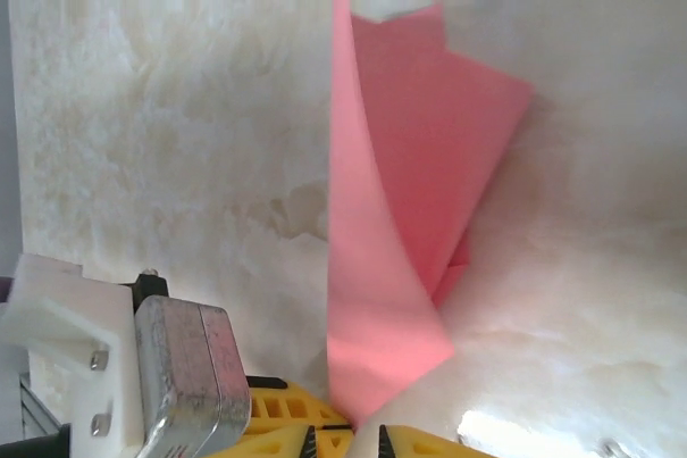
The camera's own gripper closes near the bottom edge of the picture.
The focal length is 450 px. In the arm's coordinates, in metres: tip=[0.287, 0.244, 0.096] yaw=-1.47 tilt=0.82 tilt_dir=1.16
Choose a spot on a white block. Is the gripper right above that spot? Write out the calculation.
White block: pixel (61, 330)
Going straight down, the gripper lands at: (513, 361)
Offset right in the image ~ -0.072 m
Offset up in the image ~ 0.020 m
Image right, in the arm's axes = (cos(yaw), sin(yaw)) = (cos(-1.47), sin(-1.47)) = (0.101, -0.995)
Image up, in the arm's axes = (-sin(yaw), cos(yaw)) = (0.995, 0.101)
Move = offset right * image right + offset up * image up = -0.072 * (0.101, -0.995) + 0.020 * (0.995, 0.101) = (0.013, 0.074) m
Goal = tip + move = (0.287, 0.244) + (0.013, 0.074) = (0.300, 0.318) m
Distance to move = sqrt(0.013**2 + 0.074**2) = 0.075 m
Lined up (within 0.02 m)? 0.075 >= 0.02, so no
